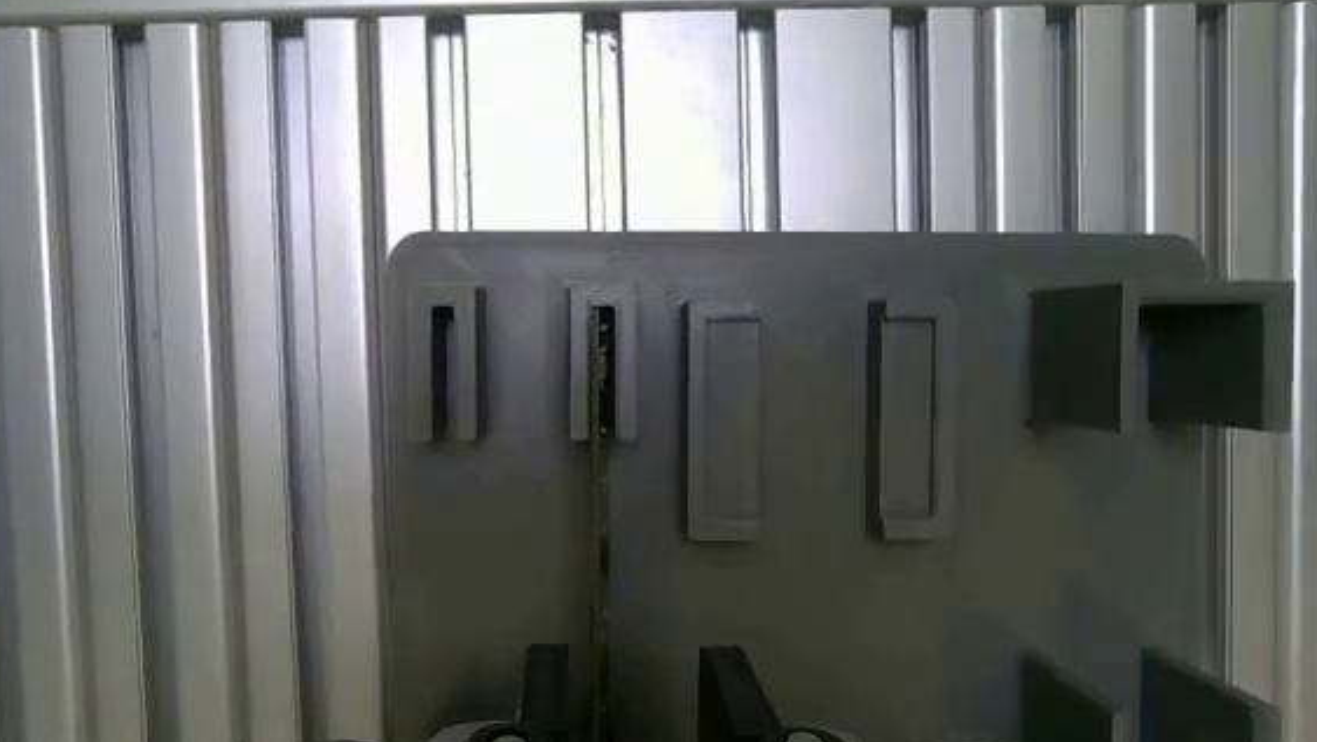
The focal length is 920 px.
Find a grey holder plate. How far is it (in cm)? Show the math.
Position in the image: (857, 497)
Edge pixels: (387, 574), (1208, 574)
Apparent size = 1208 − 387 = 821 px
Real size ≈ 21.2 cm
Depth = focal length × real size ÷ apparent size = 920 × 21.2 ÷ 821 = 23.8 cm
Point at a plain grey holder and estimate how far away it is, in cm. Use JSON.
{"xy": [1210, 345], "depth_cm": 21.2}
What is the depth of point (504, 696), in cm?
23.2
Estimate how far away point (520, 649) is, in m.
0.232
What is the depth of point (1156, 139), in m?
0.239
